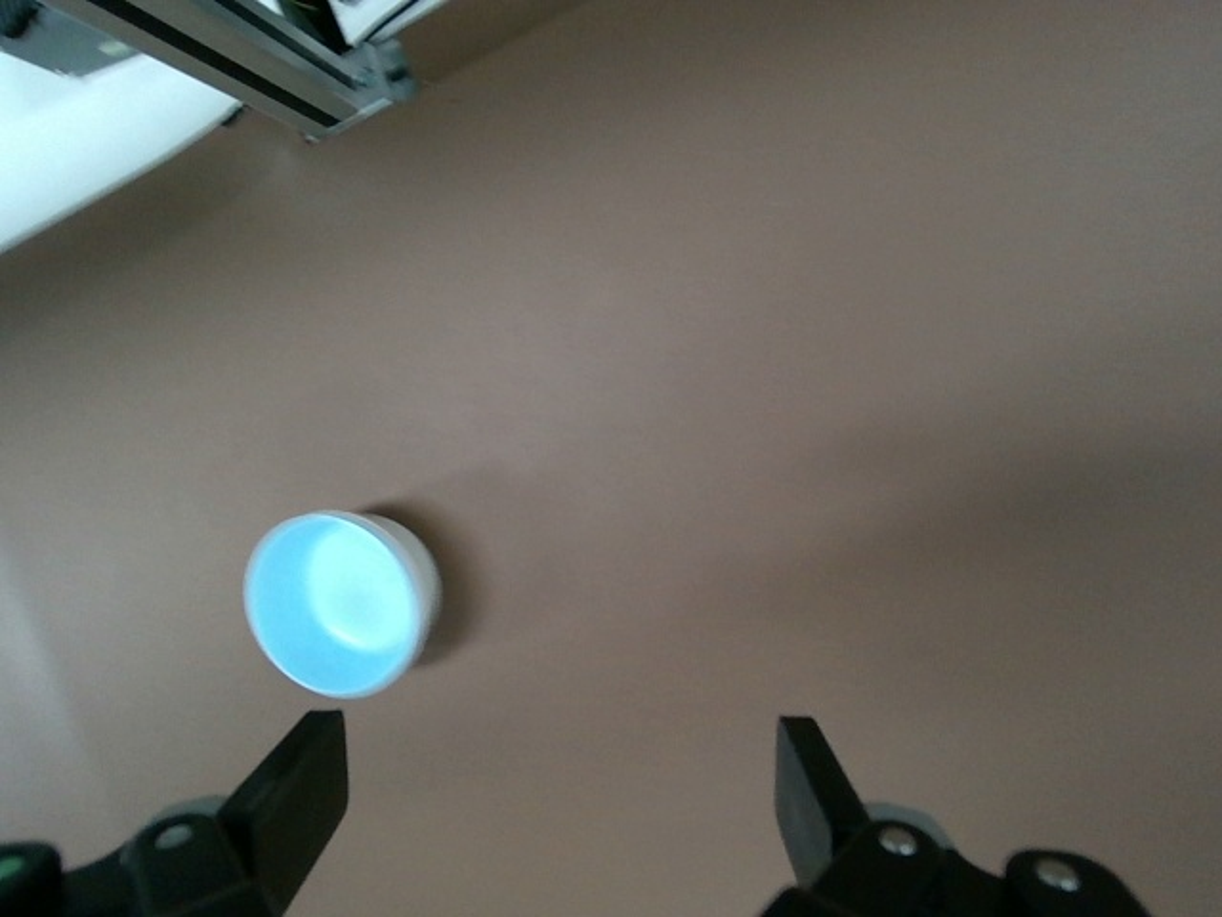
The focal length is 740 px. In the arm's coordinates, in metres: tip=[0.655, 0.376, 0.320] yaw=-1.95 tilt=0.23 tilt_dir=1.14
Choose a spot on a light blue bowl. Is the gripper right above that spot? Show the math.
Light blue bowl: at (340, 583)
Going straight down, the gripper lands at: (709, 502)
Offset right in the image ~ -0.261 m
Offset up in the image ~ -0.062 m
Image right, in the arm's axes = (cos(yaw), sin(yaw)) = (cos(-1.95), sin(-1.95)) = (-0.370, -0.929)
Image up, in the arm's axes = (-sin(yaw), cos(yaw)) = (0.929, -0.370)
Move = offset right * image right + offset up * image up = -0.261 * (-0.370, -0.929) + (-0.062) * (0.929, -0.370) = (0.039, 0.265) m
New position = tip + move = (0.655, 0.376) + (0.039, 0.265) = (0.694, 0.641) m
Length of the move = sqrt(0.039**2 + 0.265**2) = 0.268 m
Lined up (within 0.02 m)? 0.268 >= 0.02, so no
